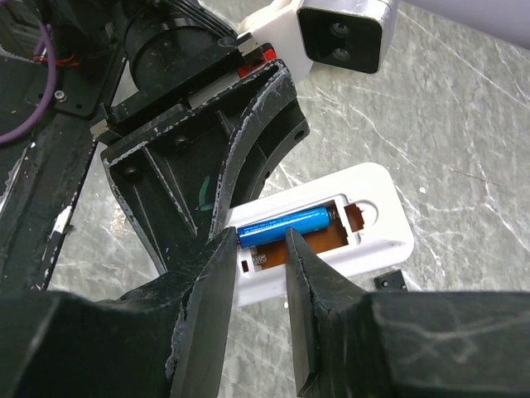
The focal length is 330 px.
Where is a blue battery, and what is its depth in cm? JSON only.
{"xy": [311, 220], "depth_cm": 14.9}
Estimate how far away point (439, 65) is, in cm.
53.6
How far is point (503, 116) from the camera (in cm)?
54.5
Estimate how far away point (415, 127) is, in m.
0.493
